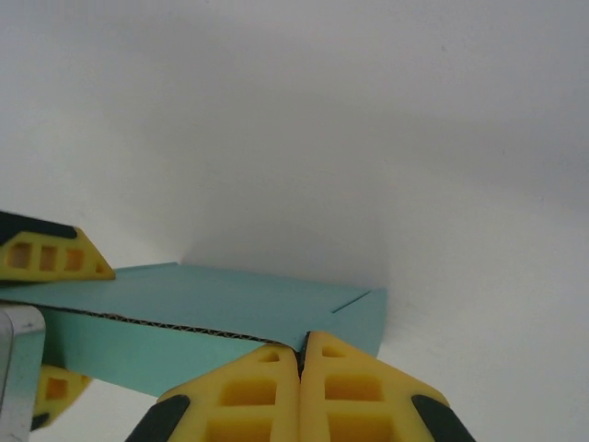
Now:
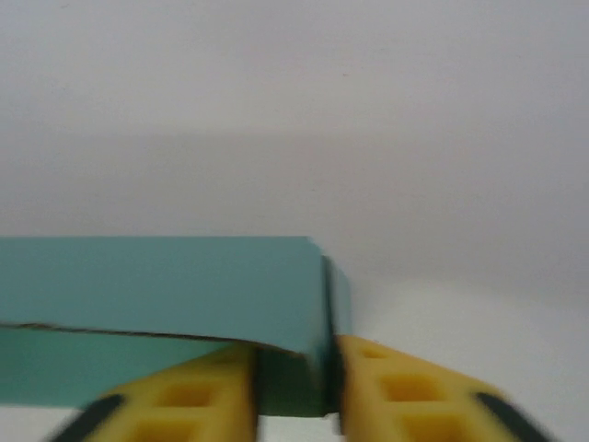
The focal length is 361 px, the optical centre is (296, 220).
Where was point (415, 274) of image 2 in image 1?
[456, 255]
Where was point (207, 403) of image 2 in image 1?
on the gripper
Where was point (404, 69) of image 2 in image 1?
[505, 50]
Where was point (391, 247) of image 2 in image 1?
[440, 226]
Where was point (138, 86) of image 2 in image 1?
[240, 23]
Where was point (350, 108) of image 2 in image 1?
[437, 83]
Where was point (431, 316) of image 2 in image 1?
[459, 294]
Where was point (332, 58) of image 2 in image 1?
[433, 25]
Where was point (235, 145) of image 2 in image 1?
[319, 99]
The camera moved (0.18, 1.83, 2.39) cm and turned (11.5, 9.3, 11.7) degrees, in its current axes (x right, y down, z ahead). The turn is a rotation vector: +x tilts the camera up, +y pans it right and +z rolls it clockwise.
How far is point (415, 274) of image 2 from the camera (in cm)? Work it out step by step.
Same point in image 1: (456, 255)
Lens distortion: small
Corrected for the turn = (456, 255) rotated by (-11.5, -9.3, -11.7) degrees = (405, 299)
Shift in y = 299 − 274 = 25 px
Pixels from centre = 299 − 220 = 79 px
Depth = (focal length × move down − pixels from centre × move ahead) / shift = (361 × 1.83 − 79 × 2.39) / 25 = (660.63 − 188.81) / 25 = 471.82 / 25 = 18.9 cm
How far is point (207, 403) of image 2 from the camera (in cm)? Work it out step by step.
Same point in image 1: it moves with the camera, so can't triangulate
Depth ≈ 6.8 cm
